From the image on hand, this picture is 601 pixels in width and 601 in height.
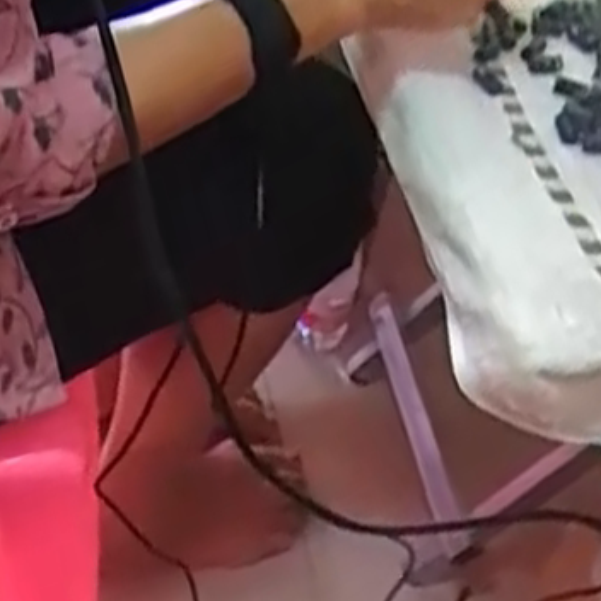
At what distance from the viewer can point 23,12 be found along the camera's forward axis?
1.511ft

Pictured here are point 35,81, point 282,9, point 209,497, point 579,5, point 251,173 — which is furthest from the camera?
point 209,497

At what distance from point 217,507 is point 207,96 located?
53.2 cm

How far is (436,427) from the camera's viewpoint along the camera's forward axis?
1114mm

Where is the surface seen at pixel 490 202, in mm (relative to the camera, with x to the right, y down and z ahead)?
(91, -47, 565)

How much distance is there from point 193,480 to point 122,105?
0.55 meters

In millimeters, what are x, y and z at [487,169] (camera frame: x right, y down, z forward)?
(92, -64, 579)

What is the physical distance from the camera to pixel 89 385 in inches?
26.82

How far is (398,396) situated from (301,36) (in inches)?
24.51

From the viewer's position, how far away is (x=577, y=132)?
1.984 feet

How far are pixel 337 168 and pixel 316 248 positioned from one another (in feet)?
0.18

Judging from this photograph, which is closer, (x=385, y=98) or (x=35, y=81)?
(x=35, y=81)

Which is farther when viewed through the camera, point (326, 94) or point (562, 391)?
point (326, 94)

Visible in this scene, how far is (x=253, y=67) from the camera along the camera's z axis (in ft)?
1.85

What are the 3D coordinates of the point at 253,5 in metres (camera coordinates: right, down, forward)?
(-0.022, -0.140, 0.548)

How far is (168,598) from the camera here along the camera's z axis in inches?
36.63

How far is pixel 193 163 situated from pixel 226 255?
0.07 m

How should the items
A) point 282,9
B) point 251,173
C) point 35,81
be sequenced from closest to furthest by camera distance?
point 35,81
point 282,9
point 251,173

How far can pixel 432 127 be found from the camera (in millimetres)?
600

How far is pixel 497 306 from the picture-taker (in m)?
0.52

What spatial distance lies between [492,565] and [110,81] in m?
0.59

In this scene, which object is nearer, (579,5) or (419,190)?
(419,190)

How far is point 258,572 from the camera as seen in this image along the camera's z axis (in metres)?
0.99
